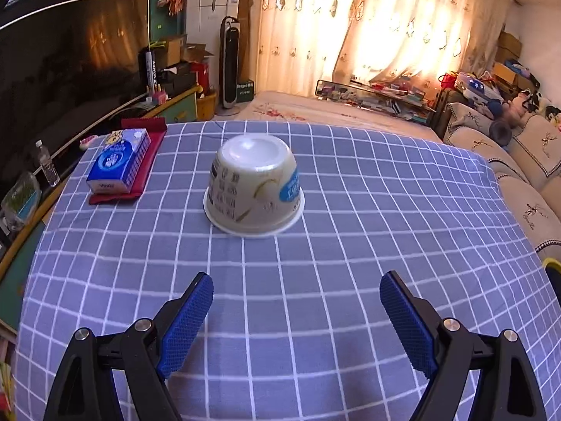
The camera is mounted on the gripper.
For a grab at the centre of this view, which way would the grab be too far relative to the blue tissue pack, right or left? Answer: right
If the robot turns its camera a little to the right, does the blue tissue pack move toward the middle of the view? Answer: no
